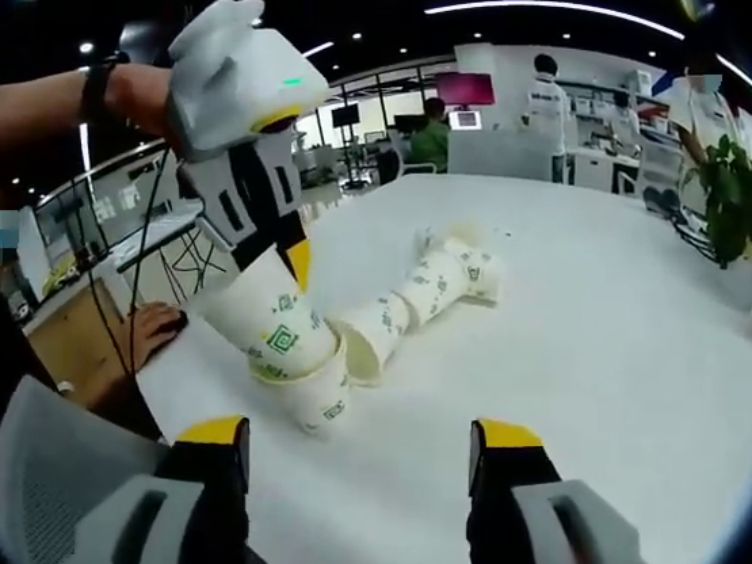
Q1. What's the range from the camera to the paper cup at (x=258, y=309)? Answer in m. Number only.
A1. 0.166

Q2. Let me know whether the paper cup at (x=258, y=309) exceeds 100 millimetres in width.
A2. No

